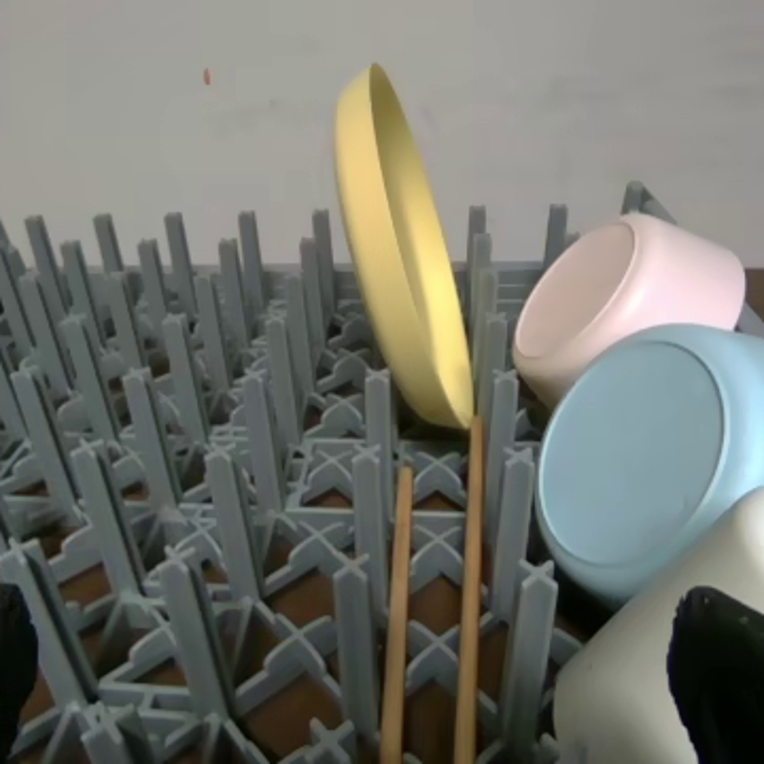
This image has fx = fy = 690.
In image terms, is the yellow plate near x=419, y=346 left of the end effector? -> no
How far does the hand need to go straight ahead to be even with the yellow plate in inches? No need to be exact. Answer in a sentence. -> That'd be 8 in.
